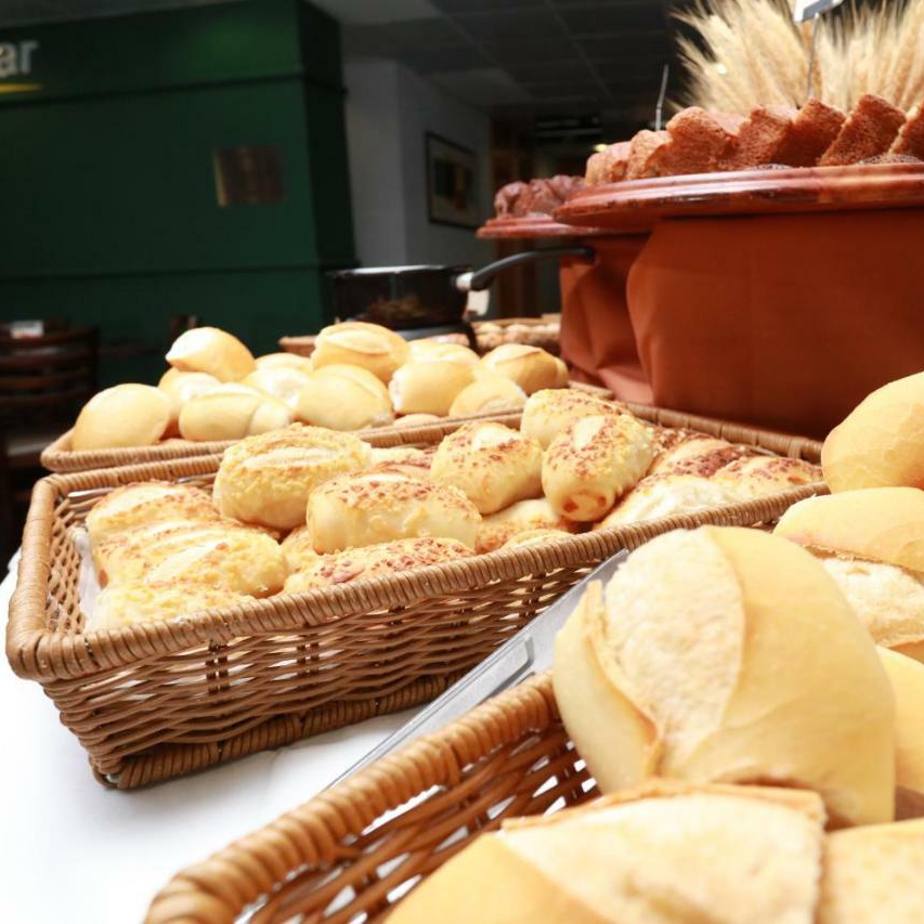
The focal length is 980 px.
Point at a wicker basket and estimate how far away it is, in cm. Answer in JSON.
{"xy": [296, 633], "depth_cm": 42.8}
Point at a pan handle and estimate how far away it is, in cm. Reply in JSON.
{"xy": [515, 260], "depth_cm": 85.2}
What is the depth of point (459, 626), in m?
0.466
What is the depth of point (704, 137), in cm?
61.2
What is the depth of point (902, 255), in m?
0.603
